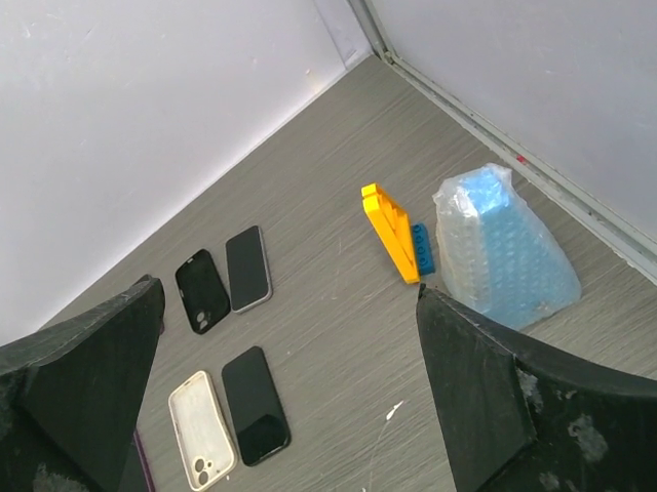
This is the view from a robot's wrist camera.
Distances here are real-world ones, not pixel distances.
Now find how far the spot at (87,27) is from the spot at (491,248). 0.640 m
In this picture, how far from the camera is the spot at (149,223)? 0.883 m
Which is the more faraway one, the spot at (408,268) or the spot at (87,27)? The spot at (87,27)
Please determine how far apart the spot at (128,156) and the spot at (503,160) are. 0.620 m
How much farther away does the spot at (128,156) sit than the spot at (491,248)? 0.420 m
